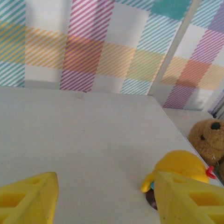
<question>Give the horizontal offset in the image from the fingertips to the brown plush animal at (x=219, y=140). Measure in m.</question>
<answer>0.250 right</answer>
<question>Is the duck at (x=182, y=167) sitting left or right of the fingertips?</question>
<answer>right</answer>
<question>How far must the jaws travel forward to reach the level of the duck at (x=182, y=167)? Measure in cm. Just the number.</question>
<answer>3.0</answer>
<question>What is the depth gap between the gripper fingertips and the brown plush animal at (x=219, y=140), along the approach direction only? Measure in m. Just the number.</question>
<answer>0.260</answer>
